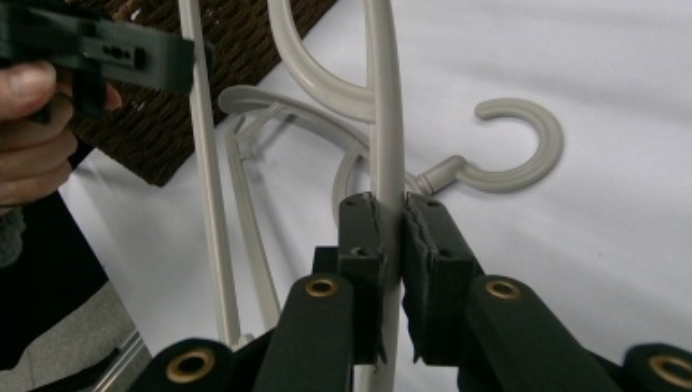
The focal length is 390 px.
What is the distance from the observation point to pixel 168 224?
33.7 centimetres

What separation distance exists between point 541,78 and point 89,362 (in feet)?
5.15

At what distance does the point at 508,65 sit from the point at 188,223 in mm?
269

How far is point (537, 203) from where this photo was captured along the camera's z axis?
19.9 centimetres

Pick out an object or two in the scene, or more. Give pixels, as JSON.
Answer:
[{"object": "hanger", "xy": [385, 114]}]

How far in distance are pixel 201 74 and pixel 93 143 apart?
0.648 ft

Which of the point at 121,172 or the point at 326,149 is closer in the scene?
the point at 326,149

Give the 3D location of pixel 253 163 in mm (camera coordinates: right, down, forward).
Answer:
(-76, -27, 327)

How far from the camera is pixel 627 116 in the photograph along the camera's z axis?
0.658 ft

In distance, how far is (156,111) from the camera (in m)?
0.34

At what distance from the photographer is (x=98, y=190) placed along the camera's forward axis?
1.400ft

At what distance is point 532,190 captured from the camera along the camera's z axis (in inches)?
8.03

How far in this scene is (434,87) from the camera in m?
0.28

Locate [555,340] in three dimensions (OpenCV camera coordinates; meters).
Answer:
(0.030, 0.021, 0.055)

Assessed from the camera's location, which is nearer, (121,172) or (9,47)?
(9,47)

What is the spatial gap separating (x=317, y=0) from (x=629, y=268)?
355mm

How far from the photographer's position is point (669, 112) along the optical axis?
7.55 inches

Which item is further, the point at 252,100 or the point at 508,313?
the point at 252,100
